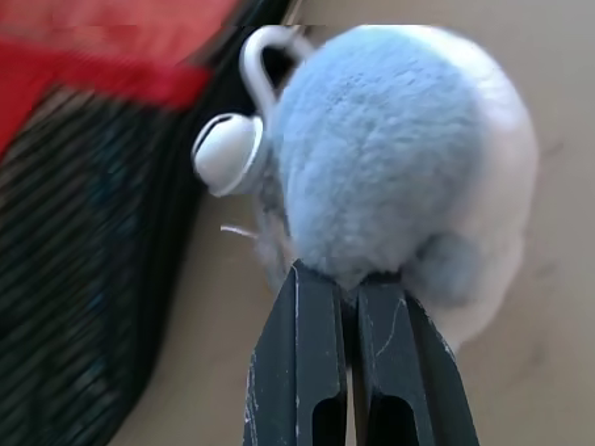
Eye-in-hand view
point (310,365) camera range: 8.1cm
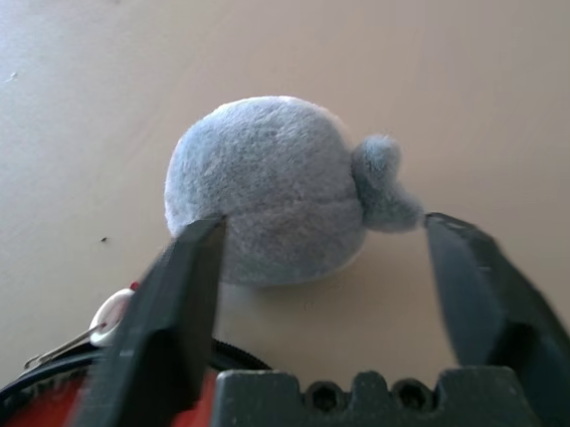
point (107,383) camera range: 6.6cm
